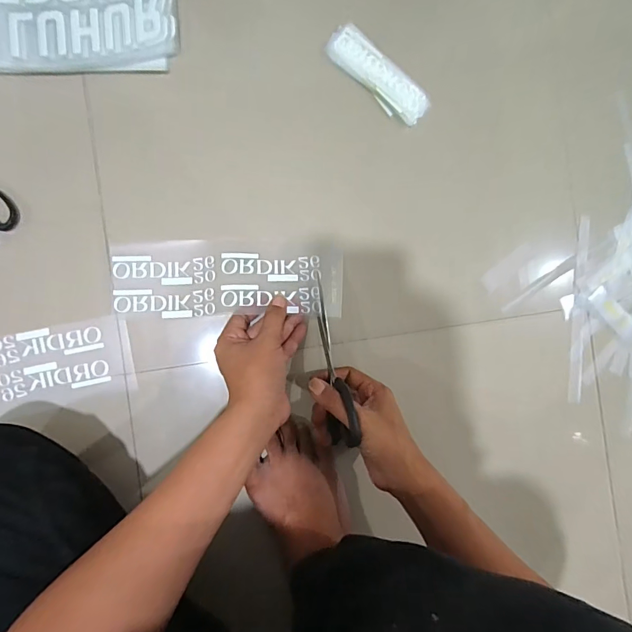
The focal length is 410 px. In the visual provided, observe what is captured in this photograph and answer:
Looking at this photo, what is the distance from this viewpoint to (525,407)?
1.780ft

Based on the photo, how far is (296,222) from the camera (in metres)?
0.526

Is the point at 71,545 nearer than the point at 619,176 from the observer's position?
Yes

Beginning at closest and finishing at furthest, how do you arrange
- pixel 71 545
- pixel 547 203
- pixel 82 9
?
pixel 71 545
pixel 82 9
pixel 547 203

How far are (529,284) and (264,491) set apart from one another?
425mm

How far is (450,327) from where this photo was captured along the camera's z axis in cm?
53.6

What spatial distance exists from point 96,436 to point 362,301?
14.02 inches

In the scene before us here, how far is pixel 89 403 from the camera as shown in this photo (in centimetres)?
47.8

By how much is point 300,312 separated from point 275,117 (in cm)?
24.4

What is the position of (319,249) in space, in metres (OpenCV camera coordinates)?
(0.004, -0.082, 0.511)

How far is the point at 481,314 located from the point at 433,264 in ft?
0.305

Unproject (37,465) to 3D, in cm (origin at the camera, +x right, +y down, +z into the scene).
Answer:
(-24.0, 12.9, 35.7)

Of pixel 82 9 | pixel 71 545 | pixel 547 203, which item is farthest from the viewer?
pixel 547 203

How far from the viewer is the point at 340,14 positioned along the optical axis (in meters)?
0.513

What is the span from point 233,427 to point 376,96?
0.426 m

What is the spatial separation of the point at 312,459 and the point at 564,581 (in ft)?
1.216

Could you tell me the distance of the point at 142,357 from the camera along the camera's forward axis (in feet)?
1.794

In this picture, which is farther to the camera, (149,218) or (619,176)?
(619,176)

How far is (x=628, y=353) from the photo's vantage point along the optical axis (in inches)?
22.12

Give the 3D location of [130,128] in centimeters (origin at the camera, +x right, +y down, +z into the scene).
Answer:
(-21.6, -21.8, 48.2)

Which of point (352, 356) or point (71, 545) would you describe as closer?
point (71, 545)

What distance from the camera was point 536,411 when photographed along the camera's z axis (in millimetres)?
545

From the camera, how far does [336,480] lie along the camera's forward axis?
1.626 feet
